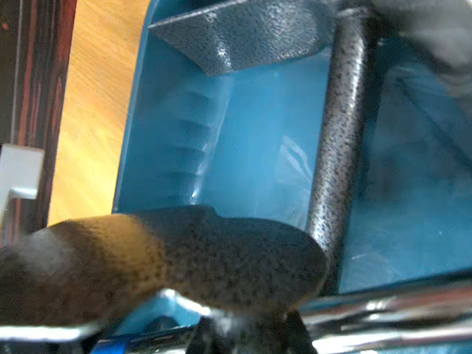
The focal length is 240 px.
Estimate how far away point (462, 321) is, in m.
0.084
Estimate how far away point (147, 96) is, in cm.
16.4
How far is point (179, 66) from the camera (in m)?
0.173
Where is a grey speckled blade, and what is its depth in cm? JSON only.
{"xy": [270, 26], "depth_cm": 13.4}
